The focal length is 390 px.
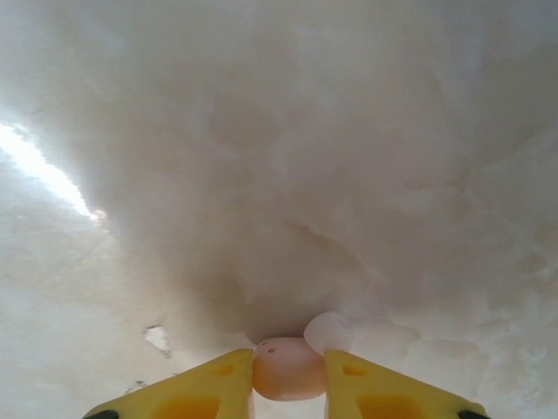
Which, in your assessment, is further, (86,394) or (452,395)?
(86,394)

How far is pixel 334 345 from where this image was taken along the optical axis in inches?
3.76

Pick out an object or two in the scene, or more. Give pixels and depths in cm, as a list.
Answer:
- pale pink bud (287, 373): 8.8 cm

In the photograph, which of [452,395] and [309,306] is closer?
[452,395]

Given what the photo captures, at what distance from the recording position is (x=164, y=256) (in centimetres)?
8.2

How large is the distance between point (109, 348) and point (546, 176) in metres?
0.113

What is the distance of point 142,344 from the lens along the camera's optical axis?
0.304 feet

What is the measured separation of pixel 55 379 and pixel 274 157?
0.076 meters

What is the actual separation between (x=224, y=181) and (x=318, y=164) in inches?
0.75

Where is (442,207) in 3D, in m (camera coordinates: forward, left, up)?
(0.089, -0.038, 0.000)

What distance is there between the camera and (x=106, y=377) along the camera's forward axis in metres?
0.096

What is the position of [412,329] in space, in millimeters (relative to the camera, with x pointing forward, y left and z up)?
(109, -38, -35)

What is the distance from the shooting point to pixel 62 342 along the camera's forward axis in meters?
0.088

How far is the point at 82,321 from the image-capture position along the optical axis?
0.282ft

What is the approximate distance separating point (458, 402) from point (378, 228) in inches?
1.53

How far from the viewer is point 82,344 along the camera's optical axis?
8.9 cm

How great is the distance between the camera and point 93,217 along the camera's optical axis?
0.245ft
